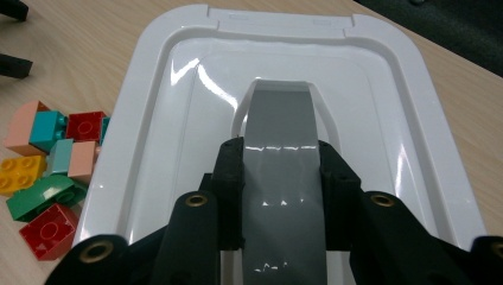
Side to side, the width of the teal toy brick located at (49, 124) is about 27mm.
